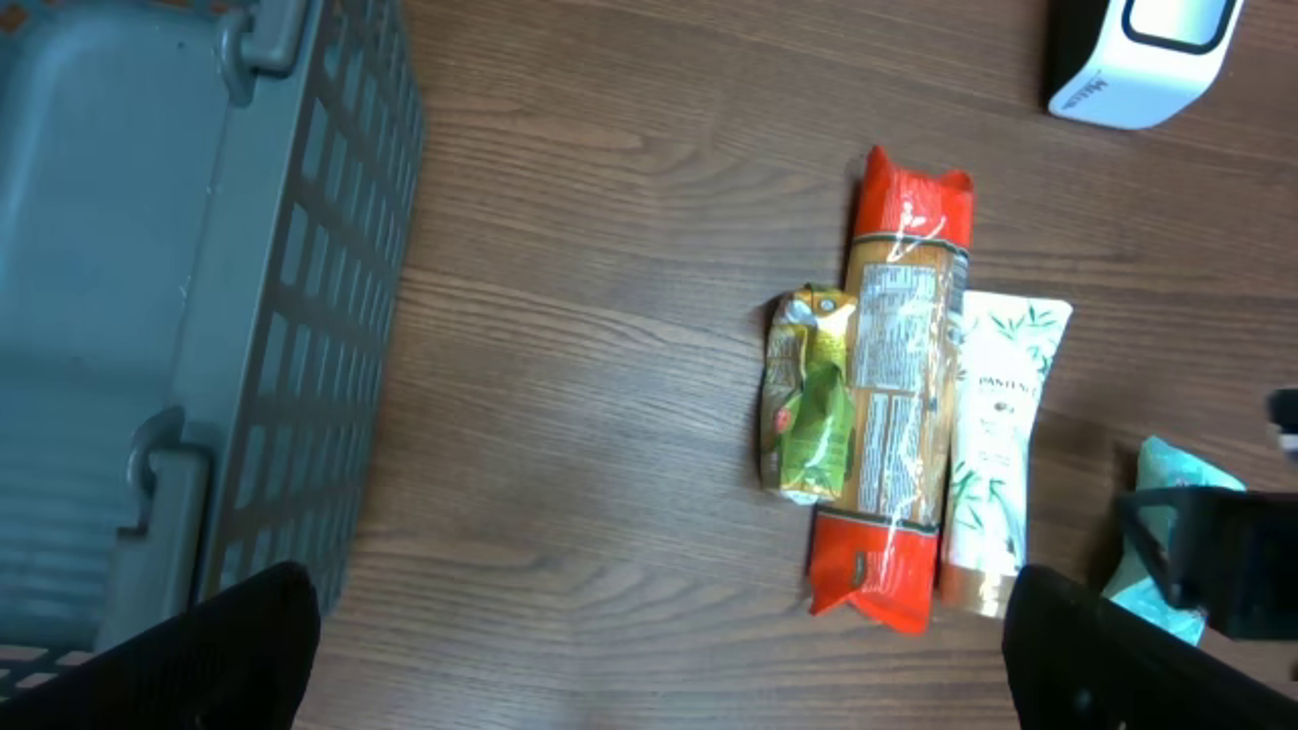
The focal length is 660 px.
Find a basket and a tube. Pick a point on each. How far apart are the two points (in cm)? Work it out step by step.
Basket: pixel (264, 311), depth ≈ 17.9 cm
Tube: pixel (1011, 323), depth ≈ 44.2 cm
Difference across the image ≈ 34.8 cm
Depth difference = 44.2 − 17.9 = 26.3 cm
Total distance = √(difference across the image² + depth difference²) = √(34.8² + 26.3²) = 43.6 cm
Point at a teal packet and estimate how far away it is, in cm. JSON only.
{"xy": [1169, 467], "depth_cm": 43.6}
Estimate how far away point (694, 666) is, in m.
0.424
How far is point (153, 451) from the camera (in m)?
0.155
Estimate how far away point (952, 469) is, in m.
0.418
